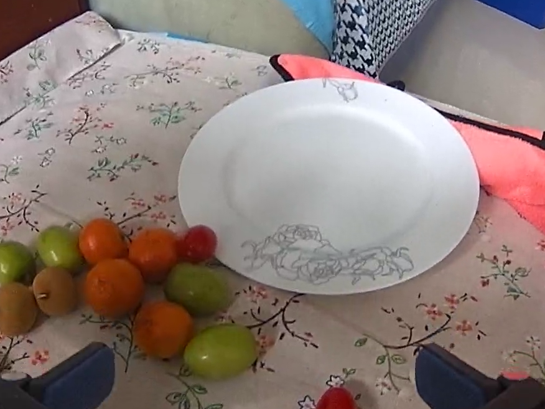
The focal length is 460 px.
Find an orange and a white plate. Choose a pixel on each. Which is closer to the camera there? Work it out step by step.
Orange: at (113, 285), depth ≈ 24.3 cm
White plate: at (327, 187), depth ≈ 31.8 cm
Compare the depths: 24.3 < 31.8
Closer to the camera: orange
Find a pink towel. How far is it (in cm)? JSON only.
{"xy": [521, 164], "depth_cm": 29.3}
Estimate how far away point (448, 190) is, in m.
0.295
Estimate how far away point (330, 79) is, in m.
0.377
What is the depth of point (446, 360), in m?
0.110
